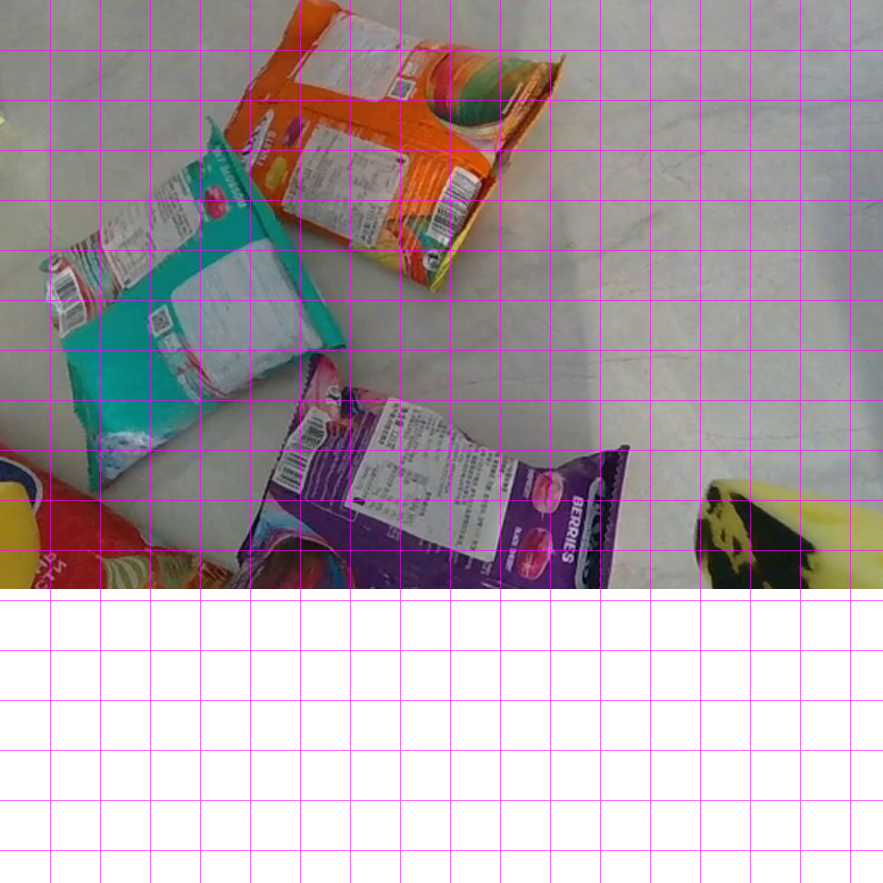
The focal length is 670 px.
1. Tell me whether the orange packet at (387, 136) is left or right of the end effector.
right
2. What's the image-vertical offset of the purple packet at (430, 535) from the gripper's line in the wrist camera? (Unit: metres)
0.13 down
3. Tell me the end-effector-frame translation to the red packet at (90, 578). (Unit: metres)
0.11 to the left / 0.17 down / 0.12 forward
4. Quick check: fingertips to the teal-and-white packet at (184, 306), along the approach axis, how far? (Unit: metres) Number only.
0.21
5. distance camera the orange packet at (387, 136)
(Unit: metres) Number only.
0.33
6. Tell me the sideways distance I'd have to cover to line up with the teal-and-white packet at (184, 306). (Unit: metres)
0.08 to the left
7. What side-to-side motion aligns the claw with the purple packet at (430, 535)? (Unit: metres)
0.03 to the right
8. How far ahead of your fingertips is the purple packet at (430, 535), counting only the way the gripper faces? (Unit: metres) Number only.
0.11
